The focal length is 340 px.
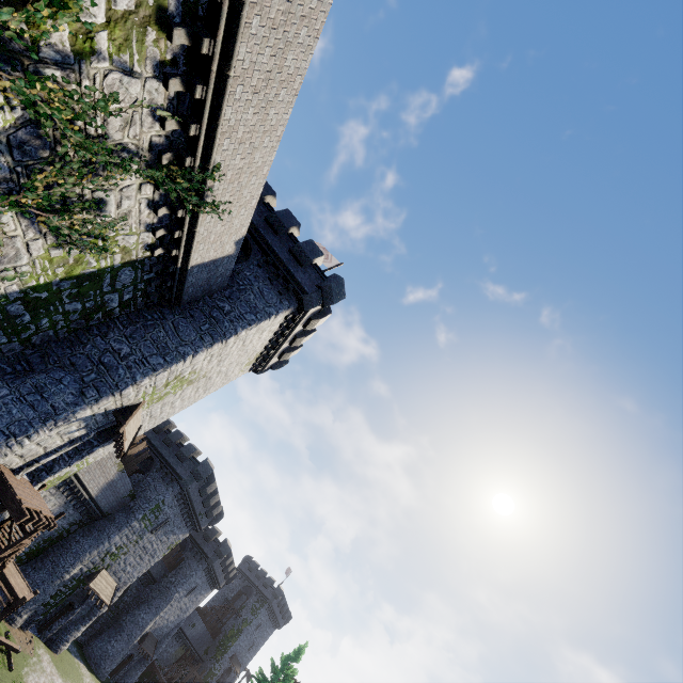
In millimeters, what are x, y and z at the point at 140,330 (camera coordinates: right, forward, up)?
(-8753, 14859, 488)

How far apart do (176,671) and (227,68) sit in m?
72.9

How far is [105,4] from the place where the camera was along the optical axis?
618cm

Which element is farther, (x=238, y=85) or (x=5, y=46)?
(x=238, y=85)

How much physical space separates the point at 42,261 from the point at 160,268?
3968 millimetres

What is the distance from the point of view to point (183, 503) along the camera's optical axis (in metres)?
35.6

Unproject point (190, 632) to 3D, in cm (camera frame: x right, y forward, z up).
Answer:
(-2362, 5341, -4548)

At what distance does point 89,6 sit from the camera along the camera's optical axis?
19.9 ft

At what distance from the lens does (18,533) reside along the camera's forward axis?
17188 mm

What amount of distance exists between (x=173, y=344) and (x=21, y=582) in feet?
58.6

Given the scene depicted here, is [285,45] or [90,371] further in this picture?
[90,371]

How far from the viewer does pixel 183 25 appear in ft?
23.5

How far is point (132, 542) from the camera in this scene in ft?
107

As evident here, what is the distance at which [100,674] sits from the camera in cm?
3722

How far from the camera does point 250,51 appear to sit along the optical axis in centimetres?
810

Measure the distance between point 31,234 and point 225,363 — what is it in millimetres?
12058

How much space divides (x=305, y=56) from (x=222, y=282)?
10407 mm

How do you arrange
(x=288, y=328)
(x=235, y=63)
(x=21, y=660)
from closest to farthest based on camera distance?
(x=235, y=63), (x=288, y=328), (x=21, y=660)

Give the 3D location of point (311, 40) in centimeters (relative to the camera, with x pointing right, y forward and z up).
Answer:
(-79, 889, 785)

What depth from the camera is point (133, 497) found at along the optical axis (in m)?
32.4

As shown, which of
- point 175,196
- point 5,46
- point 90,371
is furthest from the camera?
point 90,371

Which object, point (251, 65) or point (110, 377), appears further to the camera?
point (110, 377)

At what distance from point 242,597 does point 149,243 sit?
83.7m
